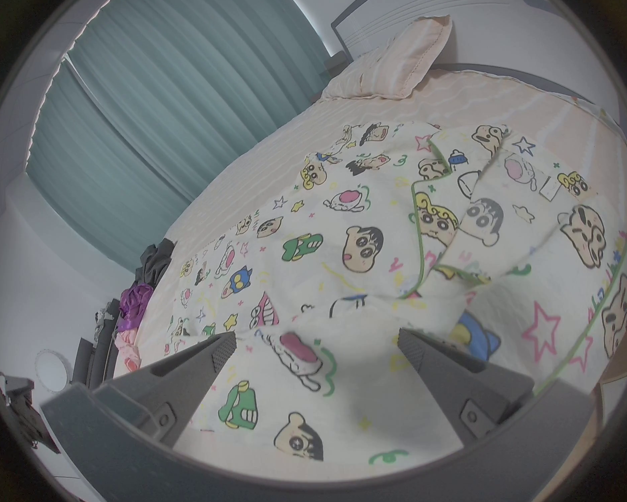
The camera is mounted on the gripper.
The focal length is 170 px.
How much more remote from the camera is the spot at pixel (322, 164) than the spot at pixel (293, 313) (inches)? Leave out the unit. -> 4.1
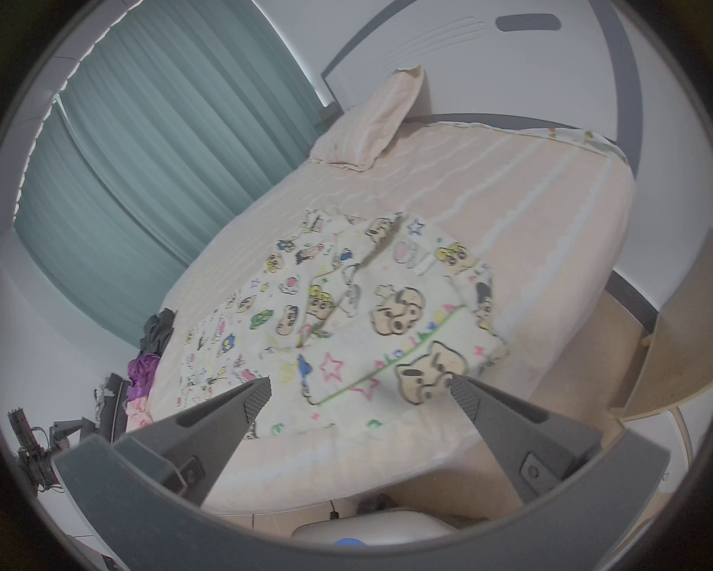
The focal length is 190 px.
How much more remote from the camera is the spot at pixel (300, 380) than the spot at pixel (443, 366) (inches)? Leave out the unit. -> 2.4
